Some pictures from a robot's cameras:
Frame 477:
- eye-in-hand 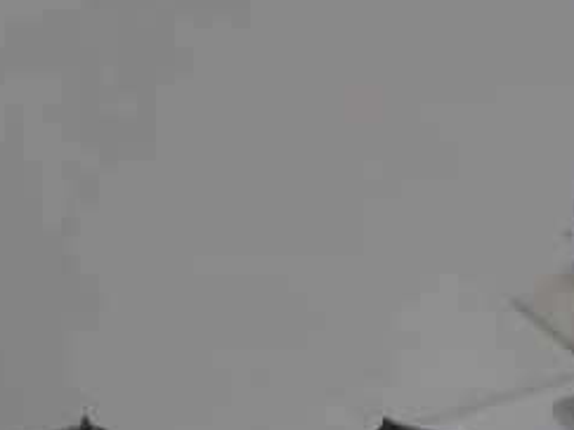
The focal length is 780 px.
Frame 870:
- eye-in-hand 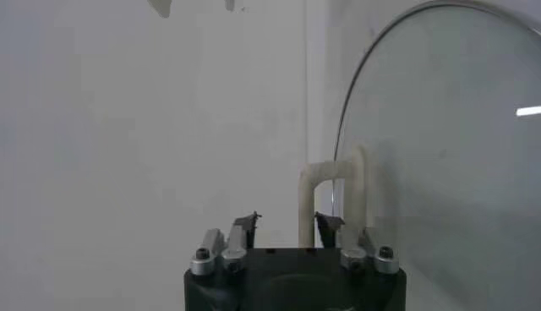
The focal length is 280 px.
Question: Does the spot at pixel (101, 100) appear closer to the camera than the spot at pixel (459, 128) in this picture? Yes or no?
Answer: no

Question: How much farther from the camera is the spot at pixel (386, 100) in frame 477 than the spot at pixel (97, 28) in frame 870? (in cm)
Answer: 13.9

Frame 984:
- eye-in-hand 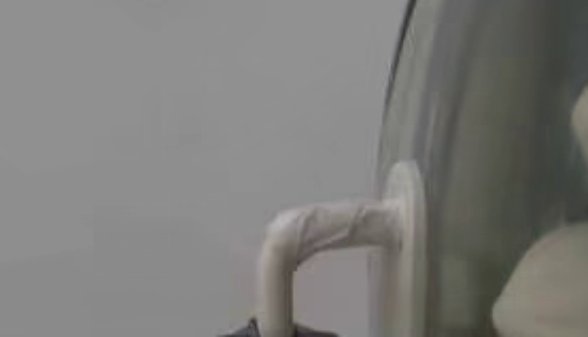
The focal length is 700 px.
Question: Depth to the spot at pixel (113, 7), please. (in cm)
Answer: 53.0

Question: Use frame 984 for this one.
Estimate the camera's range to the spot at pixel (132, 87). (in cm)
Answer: 53.1

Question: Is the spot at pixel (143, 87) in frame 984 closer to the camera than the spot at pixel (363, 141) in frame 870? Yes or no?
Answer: no

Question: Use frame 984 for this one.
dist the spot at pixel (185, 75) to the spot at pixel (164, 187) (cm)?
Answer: 8.8

